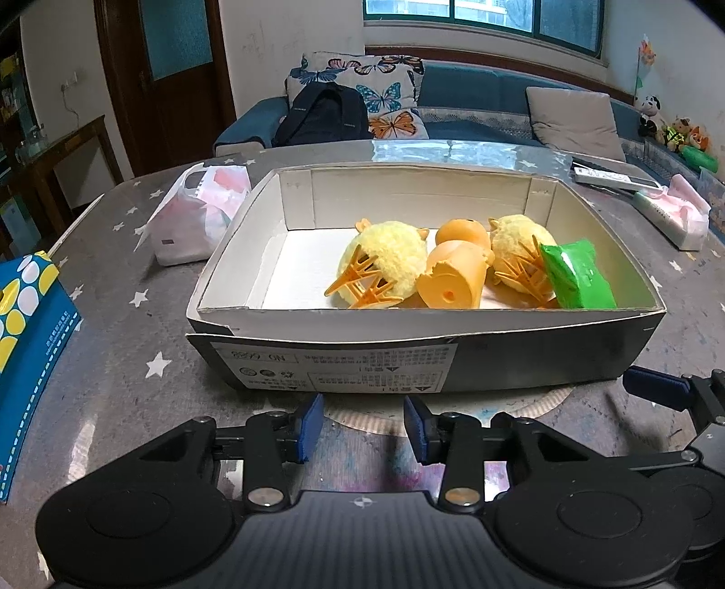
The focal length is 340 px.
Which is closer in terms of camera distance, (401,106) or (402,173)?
(402,173)

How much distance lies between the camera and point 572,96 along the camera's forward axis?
4.315 feet

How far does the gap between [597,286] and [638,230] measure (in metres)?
0.285

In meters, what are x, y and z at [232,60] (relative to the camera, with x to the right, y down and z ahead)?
(-0.751, -1.474, 1.385)

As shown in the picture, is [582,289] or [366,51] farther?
[366,51]

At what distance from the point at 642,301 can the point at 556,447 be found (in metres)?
0.167

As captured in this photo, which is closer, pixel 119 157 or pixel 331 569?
pixel 331 569

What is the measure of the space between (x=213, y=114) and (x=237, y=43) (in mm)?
549

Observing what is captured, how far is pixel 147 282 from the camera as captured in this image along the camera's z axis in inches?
11.46

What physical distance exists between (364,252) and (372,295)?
0.028m

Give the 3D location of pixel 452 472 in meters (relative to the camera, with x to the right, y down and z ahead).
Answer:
(0.020, 0.035, 0.070)

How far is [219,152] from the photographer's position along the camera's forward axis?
41.54 inches

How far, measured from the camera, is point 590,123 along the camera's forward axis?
136.0 centimetres

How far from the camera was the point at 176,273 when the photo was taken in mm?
296

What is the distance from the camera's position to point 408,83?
1.304m

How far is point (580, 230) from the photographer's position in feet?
0.809

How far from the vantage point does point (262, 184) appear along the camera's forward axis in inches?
10.13
